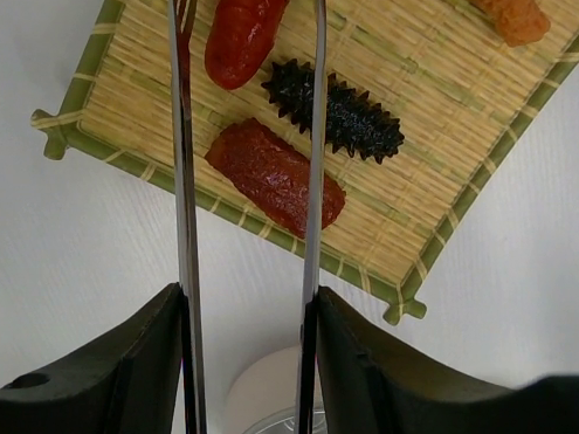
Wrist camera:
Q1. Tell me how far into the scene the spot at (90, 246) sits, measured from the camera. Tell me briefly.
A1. It's roughly 0.251 m from the lens.

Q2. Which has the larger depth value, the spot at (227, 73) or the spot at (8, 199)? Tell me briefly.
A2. The spot at (8, 199), by depth.

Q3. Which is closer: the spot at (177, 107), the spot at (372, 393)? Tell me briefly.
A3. The spot at (372, 393), it seems.

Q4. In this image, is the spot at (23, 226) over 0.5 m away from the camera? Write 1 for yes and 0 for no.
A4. 0

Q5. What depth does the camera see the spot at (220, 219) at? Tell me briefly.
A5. I'd estimate 0.253 m.

